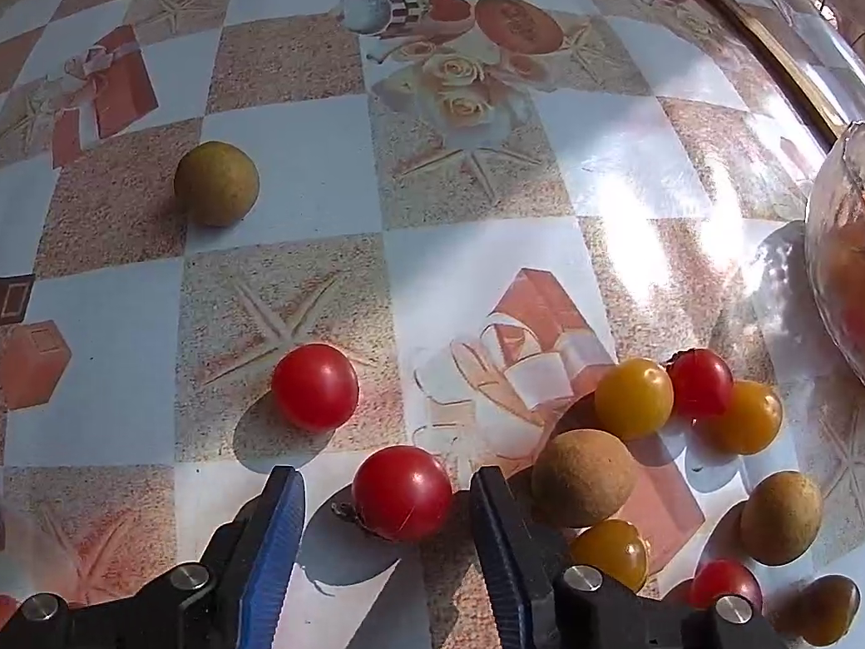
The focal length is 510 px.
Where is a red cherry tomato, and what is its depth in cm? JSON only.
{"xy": [401, 493], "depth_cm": 10.9}
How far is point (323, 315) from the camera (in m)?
0.145
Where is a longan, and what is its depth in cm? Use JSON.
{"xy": [584, 477], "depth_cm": 10.7}
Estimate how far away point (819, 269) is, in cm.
13.2
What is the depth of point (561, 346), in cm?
14.1
